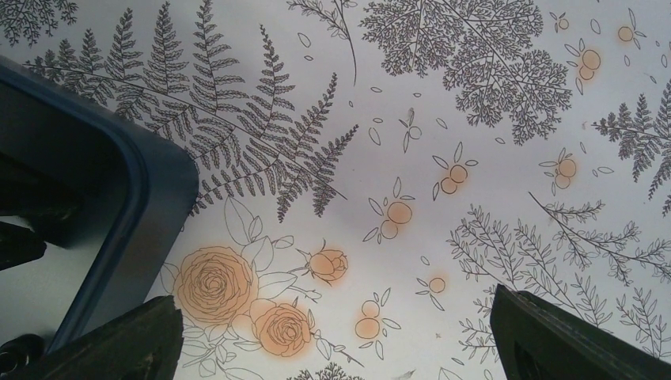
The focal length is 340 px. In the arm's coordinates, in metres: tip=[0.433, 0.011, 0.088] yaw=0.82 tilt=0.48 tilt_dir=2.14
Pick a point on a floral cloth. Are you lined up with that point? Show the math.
Floral cloth: at (443, 119)
Spot straight below the gripper: (325, 263)
Gap right in the image ≈ 0.061 m
Gap up in the image ≈ 0.073 m
Image right, in the arm's axes = (cos(yaw), sin(yaw)) = (cos(0.82), sin(0.82)) = (0.682, 0.731)
Image up, in the arm's axes = (-sin(yaw), cos(yaw)) = (-0.731, 0.682)
Move = gap right × image right + gap up × image up = 0.061 × (0.682, 0.731) + 0.073 × (-0.731, 0.682) = (-0.012, 0.094) m
Target = tip + move = (0.433, 0.011) + (-0.012, 0.094) = (0.421, 0.105) m
Distance to move = √((-0.012)² + 0.094²) = 0.095 m
Lined up (within 0.02 m)? 0.095 ≥ 0.02, so no
